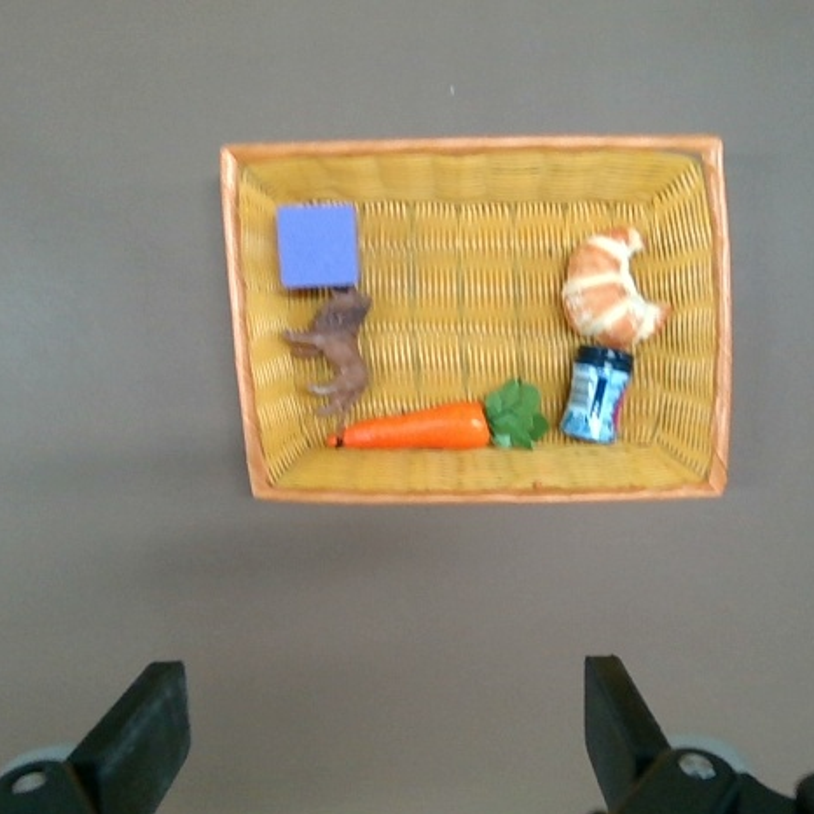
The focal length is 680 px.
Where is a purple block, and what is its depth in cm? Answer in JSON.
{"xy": [318, 257], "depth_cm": 52.4}
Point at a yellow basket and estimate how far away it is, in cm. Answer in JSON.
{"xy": [470, 226], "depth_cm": 58.6}
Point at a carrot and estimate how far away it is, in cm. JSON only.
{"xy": [448, 427], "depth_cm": 57.7}
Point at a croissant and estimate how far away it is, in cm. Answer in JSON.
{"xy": [607, 310], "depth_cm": 55.0}
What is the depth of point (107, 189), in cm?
59.0
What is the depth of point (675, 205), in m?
0.56
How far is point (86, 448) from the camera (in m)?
0.62
